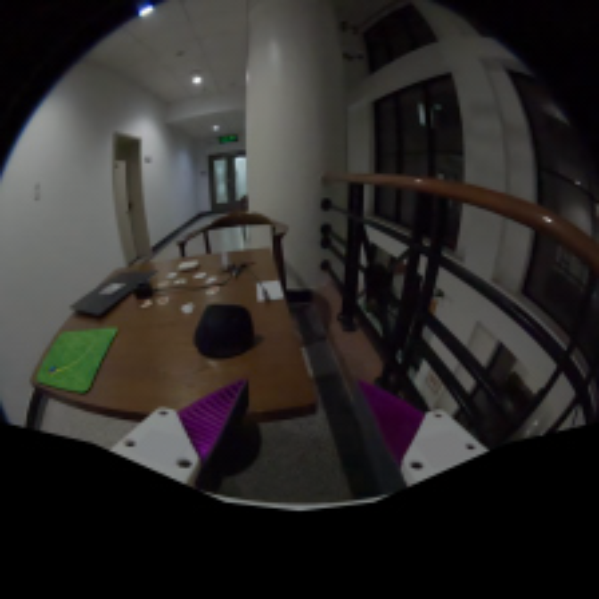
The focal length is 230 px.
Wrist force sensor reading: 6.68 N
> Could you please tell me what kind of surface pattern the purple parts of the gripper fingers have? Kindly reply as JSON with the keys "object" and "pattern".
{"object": "purple parts of the gripper fingers", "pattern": "parallel ridges"}
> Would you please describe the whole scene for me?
The view shows a dimly lit indoor corridor with a brown wooden table holding a green mat, a dark cap-like object and a scatter of small pale items. A chair stands at the far side of the table, near a large white column. To the right there is a black metal railing with a brown handrail, with dark windows beyond it.
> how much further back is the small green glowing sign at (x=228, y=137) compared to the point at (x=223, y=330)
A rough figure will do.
4.9 m.
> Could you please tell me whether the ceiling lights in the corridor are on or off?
The ceiling lights in the corridor are on.
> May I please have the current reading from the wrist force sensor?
It reads 6.68 N.
